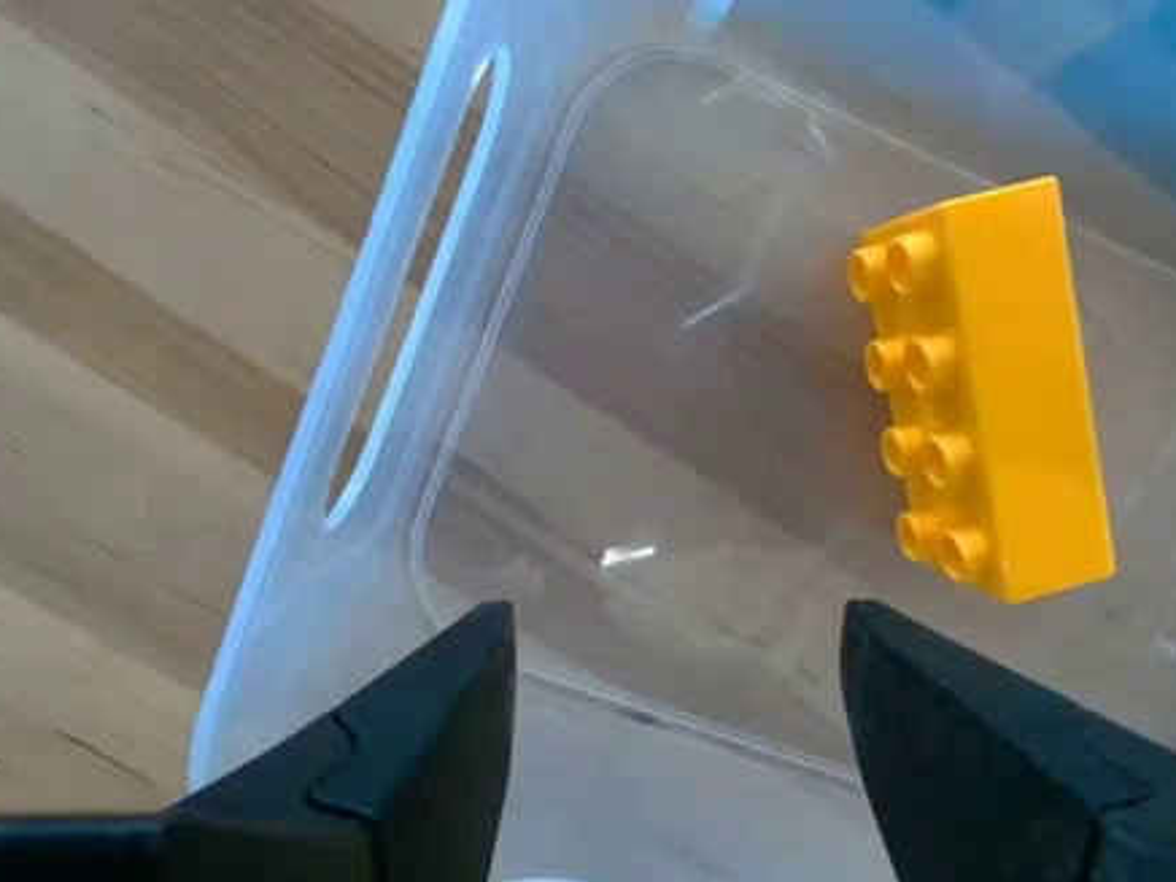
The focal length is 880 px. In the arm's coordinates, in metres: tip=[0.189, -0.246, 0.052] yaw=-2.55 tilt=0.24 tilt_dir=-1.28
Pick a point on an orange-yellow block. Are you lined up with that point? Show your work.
Orange-yellow block: pixel (956, 271)
Spot straight below the gripper: (634, 544)
Offset right in the picture ≈ 0.044 m
Offset up in the picture ≈ 0.048 m
Picture right, in the arm's axes = (cos(yaw), sin(yaw)) = (cos(-2.55), sin(-2.55)) = (-0.830, -0.558)
Picture up, in the arm's axes = (-sin(yaw), cos(yaw)) = (0.558, -0.830)
Move = offset right · picture right + offset up · picture up = 0.044 · (-0.830, -0.558) + 0.048 · (0.558, -0.830) = (-0.010, -0.064) m
Target = tip + move = (0.189, -0.246) + (-0.010, -0.064) = (0.179, -0.310) m
Length of the move = √((-0.010)² + (-0.064)²) = 0.065 m
Lined up (within 0.02 m)? 0.065 ≥ 0.02, so no
